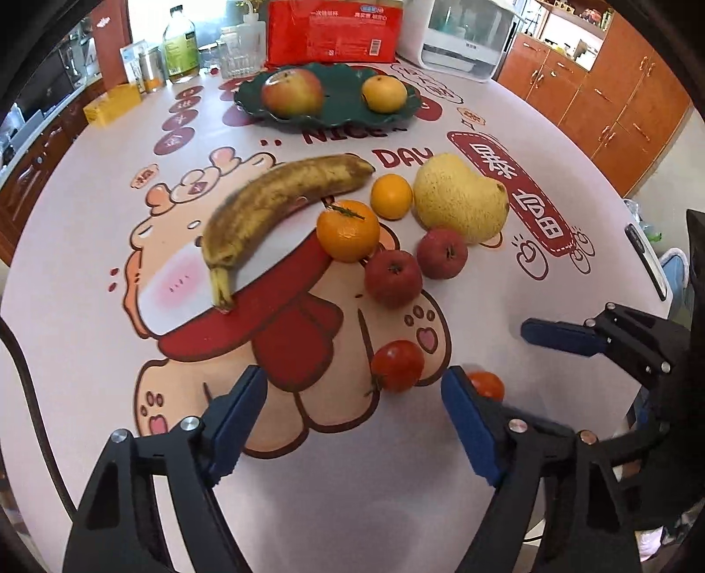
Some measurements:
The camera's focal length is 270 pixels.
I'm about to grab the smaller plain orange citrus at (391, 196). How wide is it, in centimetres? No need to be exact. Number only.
3
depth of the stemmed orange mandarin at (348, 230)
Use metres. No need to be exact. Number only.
0.15
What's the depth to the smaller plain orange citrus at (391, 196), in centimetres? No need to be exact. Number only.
18
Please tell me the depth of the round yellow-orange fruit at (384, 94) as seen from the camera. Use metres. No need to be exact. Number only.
0.24
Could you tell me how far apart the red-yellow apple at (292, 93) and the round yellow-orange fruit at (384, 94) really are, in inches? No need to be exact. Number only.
4
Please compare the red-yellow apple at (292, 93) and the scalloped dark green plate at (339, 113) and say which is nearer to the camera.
red-yellow apple
